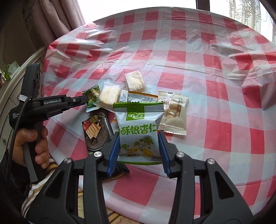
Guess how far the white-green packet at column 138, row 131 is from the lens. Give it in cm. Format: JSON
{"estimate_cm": 10.7}
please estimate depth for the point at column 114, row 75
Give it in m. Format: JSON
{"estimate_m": 0.288}
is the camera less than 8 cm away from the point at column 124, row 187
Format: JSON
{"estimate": false}
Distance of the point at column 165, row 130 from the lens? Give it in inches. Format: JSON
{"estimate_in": 6.3}
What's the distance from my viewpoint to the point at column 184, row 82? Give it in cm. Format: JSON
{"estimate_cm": 22.1}
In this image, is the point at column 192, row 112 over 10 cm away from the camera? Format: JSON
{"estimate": true}
